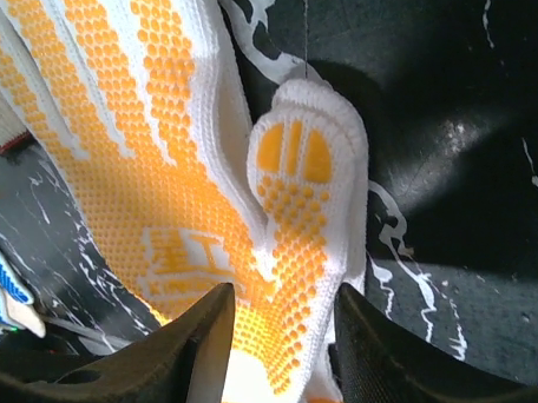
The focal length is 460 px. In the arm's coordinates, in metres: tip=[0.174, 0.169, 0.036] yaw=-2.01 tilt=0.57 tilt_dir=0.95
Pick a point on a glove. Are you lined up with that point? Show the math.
Glove: pixel (150, 157)
Going straight down, the gripper lands at: (286, 291)
Error right in the picture: about -0.061 m
Error up in the picture: about 0.026 m
Picture right, in the arm's axes = (cos(yaw), sin(yaw)) = (cos(-2.01), sin(-2.01)) = (-0.425, -0.905)
Picture up, in the arm's axes = (-sin(yaw), cos(yaw)) = (0.905, -0.425)
Move = error right * picture right + error up * picture up = -0.061 * (-0.425, -0.905) + 0.026 * (0.905, -0.425) = (0.049, 0.044) m
New position = tip + move = (0.174, 0.169) + (0.049, 0.044) = (0.223, 0.213) m
Distance to move = sqrt(0.049^2 + 0.044^2) = 0.066 m
Lined up (within 0.02 m)? 0.066 >= 0.02, so no
